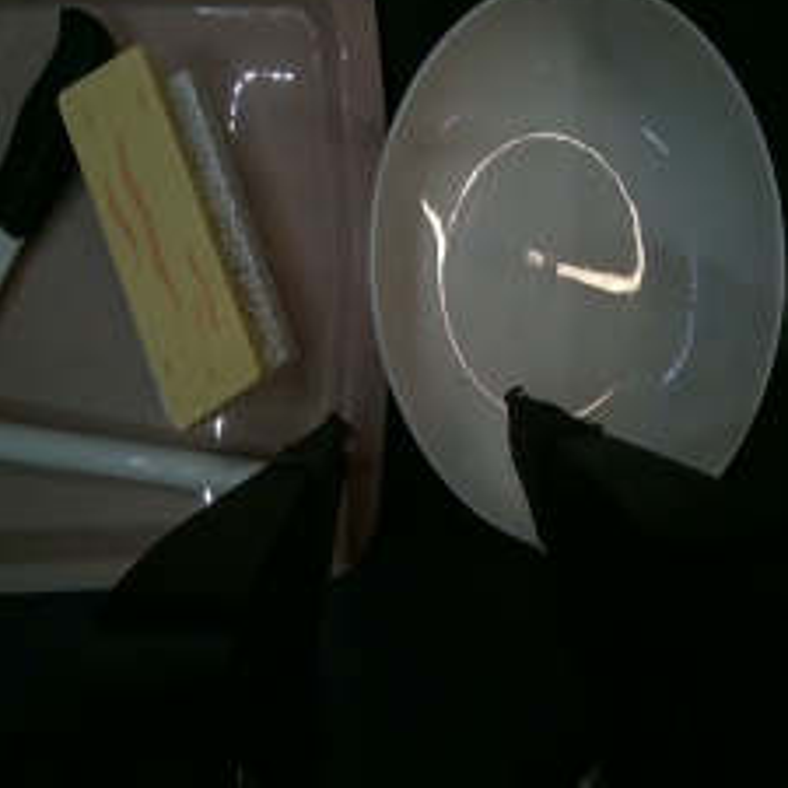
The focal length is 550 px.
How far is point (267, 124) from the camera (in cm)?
18.6
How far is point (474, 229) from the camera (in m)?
0.183
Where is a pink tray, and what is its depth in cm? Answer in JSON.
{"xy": [278, 36], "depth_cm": 18.7}
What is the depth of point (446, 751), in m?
0.184
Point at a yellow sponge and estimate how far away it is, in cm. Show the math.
Location: (201, 344)
Endpoints: (112, 253), (208, 219)
Span in pixels = sqrt((208 - 112)^2 + (253 - 219)^2) = 102 px
True span: about 2.8 cm
Distance = focal length * true span / span in pixels = 550 * 2.8 / 102 = 15.1 cm
